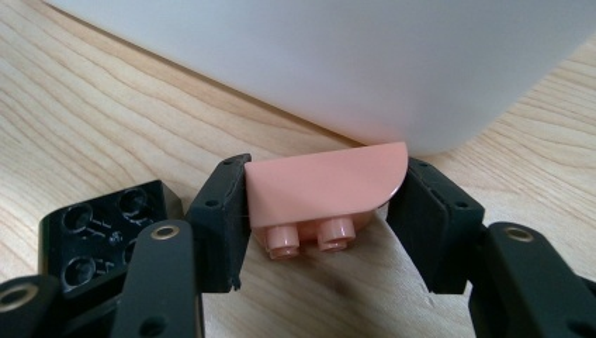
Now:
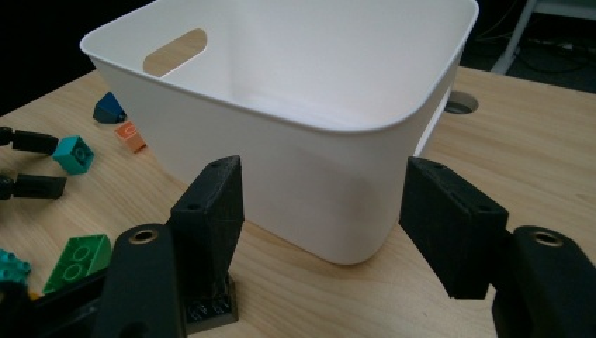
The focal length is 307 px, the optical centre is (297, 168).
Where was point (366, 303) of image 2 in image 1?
hidden
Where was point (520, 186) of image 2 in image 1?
out of view
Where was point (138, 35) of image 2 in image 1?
out of view
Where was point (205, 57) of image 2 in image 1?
out of view
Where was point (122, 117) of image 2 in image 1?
out of view
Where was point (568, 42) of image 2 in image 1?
out of view
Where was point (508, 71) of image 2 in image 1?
out of view
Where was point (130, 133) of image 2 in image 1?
out of view
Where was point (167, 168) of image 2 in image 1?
out of view
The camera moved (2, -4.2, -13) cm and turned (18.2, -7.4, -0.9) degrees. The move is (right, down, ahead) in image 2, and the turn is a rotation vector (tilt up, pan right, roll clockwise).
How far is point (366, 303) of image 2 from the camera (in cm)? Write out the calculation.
Same point in image 1: hidden, so can't triangulate
Depth by eye ≈ 22.1 cm
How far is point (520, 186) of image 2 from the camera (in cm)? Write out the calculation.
Same point in image 1: out of view, so can't triangulate
Depth by eye ≈ 27.6 cm
